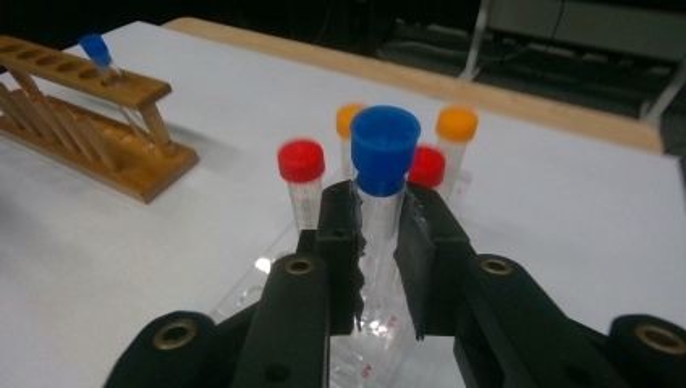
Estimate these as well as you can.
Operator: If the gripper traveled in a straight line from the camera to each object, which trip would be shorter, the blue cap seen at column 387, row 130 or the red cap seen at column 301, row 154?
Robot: the blue cap
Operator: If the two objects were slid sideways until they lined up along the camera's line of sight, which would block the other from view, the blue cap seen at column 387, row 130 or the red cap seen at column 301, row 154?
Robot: the blue cap
